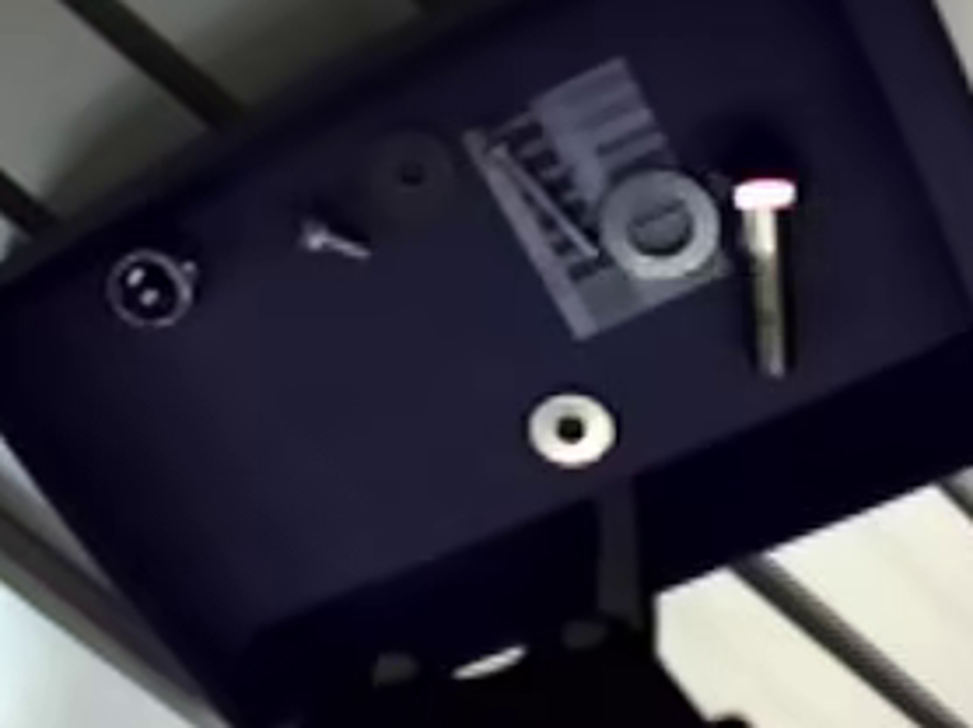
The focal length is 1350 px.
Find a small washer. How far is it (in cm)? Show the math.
Pixel: (663, 222)
Endpoints: (600, 224), (719, 224)
Span in the image = 719 - 600 = 119 px
Actual span ~ 2.4 cm
Distance from the camera = focal length * actual span / span in the image = 1350 * 2.4 / 119 = 27.2 cm
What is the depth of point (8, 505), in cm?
31.6
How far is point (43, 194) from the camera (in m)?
0.28
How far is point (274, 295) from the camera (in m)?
0.28
